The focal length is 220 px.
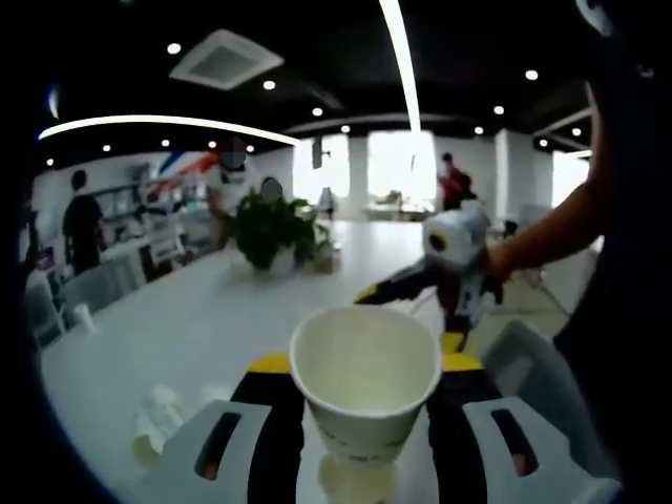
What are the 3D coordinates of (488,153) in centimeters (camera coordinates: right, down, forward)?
(307.6, -244.3, 421.4)

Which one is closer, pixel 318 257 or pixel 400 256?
pixel 318 257

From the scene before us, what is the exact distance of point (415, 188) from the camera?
198.01 inches

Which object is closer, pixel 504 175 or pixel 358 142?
pixel 504 175

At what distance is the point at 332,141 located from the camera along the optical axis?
5278 mm

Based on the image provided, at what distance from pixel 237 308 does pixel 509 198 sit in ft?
16.07

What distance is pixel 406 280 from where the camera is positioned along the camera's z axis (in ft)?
1.03

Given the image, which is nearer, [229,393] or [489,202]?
[229,393]

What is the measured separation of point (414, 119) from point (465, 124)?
132.7 centimetres

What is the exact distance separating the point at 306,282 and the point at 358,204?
5033mm

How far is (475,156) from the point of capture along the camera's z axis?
4355mm

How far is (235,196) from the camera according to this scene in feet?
4.49

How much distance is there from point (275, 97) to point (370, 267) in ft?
12.92

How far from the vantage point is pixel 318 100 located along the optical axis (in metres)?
3.45

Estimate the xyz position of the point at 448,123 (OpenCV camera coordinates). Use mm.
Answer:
(2149, -3179, 4304)

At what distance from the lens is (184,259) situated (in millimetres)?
2218

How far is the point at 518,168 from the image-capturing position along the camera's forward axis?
3.50 metres

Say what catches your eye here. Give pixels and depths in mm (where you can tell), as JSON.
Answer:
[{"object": "white paper cup", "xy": [362, 383]}, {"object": "potted plant", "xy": [271, 226], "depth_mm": 668}]
